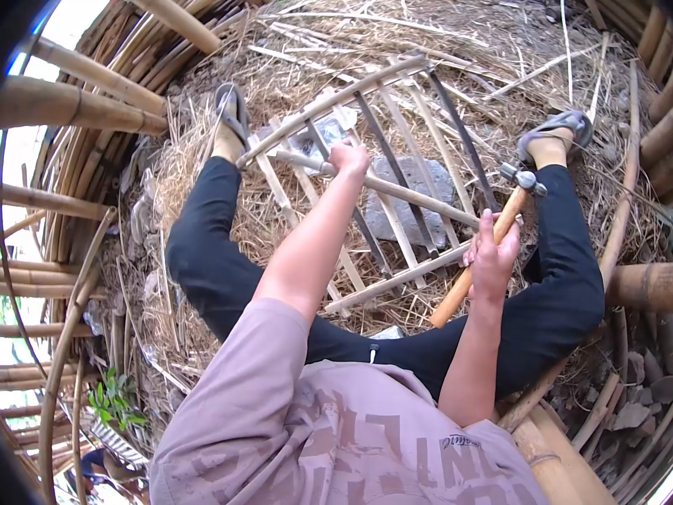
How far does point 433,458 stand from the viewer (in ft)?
0.676

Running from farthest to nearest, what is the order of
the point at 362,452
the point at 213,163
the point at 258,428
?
1. the point at 213,163
2. the point at 362,452
3. the point at 258,428

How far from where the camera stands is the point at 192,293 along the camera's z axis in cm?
39.2

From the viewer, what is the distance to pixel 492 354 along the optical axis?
11.52 inches

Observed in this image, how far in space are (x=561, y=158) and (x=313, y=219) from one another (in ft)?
1.943

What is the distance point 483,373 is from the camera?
297 mm

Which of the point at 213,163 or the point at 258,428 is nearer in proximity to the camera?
the point at 258,428

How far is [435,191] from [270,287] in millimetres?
415

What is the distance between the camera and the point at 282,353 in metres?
0.233

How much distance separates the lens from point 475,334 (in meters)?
0.305

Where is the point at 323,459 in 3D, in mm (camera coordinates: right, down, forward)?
(-15, 171, 164)

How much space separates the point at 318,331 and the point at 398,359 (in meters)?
0.155

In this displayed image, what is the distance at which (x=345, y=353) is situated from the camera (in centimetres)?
43.0

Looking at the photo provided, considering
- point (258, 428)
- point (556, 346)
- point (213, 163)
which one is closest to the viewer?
point (258, 428)

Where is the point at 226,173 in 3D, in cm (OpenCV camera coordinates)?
(-29.3, -20.7, 61.6)

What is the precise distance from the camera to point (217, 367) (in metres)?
0.202

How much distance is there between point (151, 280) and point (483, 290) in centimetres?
113.9

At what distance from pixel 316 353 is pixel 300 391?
0.421ft

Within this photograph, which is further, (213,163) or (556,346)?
(213,163)

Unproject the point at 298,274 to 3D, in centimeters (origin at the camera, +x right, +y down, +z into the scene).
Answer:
(-4.7, 2.6, 31.4)

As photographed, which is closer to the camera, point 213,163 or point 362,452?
point 362,452

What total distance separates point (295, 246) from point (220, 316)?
0.665 ft

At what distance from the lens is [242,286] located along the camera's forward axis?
42.9 centimetres
